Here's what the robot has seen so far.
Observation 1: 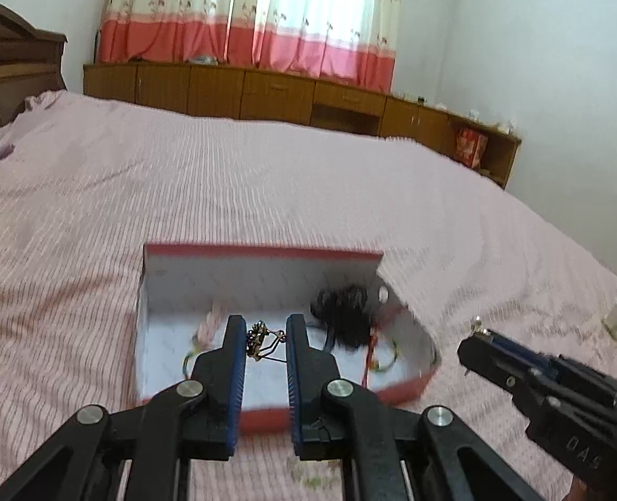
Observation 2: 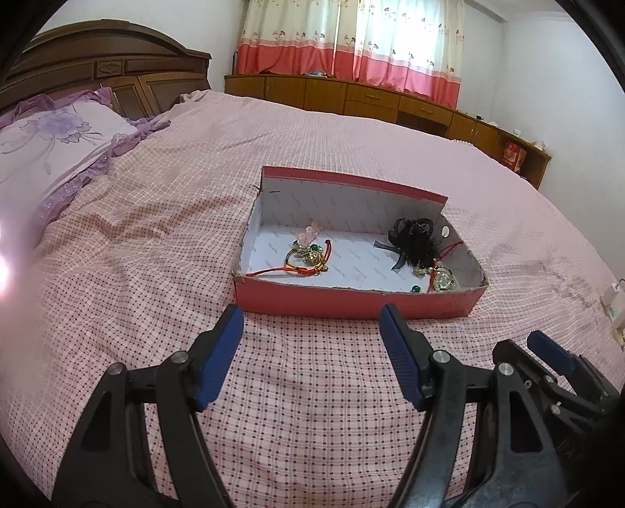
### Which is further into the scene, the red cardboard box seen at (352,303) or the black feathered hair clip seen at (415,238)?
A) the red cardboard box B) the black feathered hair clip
B) the black feathered hair clip

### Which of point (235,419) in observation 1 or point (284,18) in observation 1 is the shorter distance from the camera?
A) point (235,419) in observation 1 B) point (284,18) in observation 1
A) point (235,419) in observation 1

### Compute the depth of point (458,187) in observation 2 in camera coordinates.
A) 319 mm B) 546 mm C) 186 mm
B) 546 mm

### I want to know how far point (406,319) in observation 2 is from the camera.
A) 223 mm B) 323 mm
A) 223 mm

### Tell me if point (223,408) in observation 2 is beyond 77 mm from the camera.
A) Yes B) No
A) Yes

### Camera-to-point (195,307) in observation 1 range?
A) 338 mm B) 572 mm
A) 338 mm

